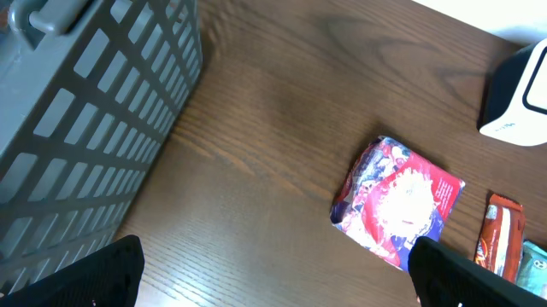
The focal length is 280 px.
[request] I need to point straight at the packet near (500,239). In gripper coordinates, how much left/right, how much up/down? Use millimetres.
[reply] 302 millimetres right, 192 millimetres down
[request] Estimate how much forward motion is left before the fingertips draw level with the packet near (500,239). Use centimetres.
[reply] ~21.1 centimetres
